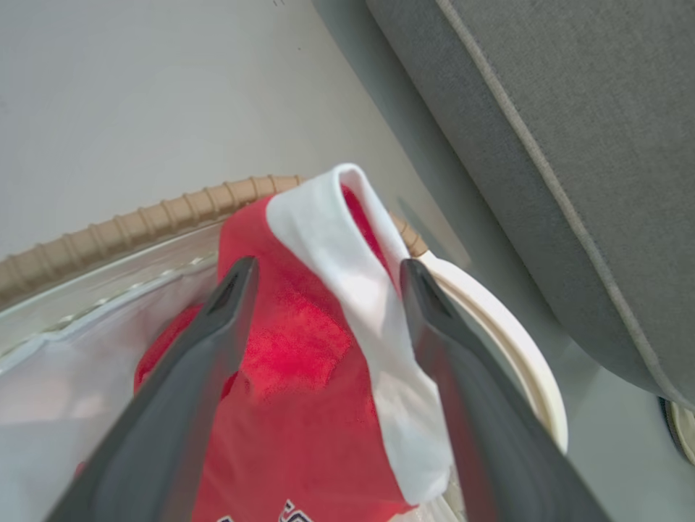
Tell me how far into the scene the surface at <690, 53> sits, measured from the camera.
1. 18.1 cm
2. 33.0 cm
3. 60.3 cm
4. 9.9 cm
1.
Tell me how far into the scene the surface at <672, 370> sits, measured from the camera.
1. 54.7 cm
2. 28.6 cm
2.
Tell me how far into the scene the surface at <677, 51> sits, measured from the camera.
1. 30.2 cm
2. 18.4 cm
2.
